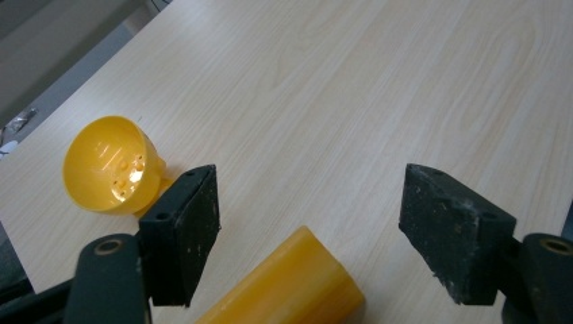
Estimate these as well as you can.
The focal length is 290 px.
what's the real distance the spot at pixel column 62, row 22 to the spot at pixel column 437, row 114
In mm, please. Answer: 770 mm
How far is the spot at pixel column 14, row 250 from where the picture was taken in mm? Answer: 286 mm
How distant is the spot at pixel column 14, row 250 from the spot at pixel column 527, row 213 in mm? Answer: 433 mm
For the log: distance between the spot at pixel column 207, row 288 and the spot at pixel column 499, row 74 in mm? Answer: 293 mm
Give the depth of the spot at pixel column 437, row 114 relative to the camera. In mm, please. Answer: 243 mm
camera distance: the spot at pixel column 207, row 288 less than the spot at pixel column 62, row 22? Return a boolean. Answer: true
